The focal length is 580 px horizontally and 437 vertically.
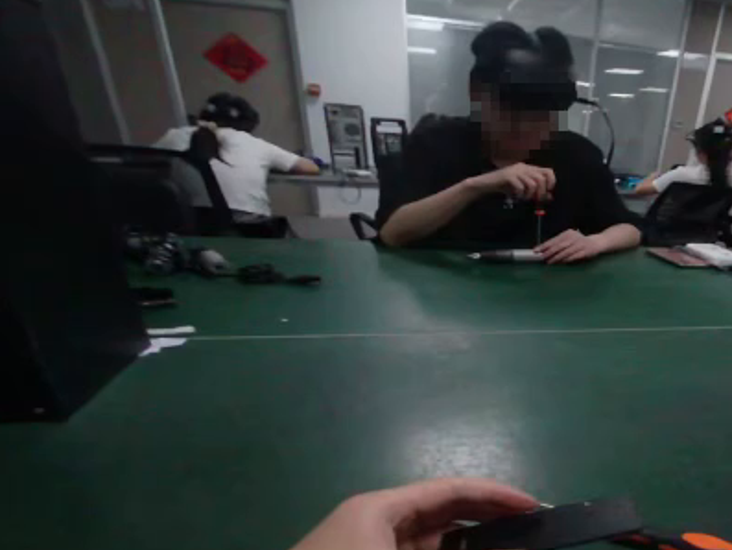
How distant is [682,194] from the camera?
268.0 centimetres

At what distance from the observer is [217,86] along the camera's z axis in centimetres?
572.7

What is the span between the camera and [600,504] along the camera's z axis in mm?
256

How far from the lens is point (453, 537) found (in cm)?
27.2

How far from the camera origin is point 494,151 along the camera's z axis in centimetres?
115.6

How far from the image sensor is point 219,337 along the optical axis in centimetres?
71.2

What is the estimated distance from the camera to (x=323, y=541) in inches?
9.65

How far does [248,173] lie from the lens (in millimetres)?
2783

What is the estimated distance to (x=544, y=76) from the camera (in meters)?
1.063
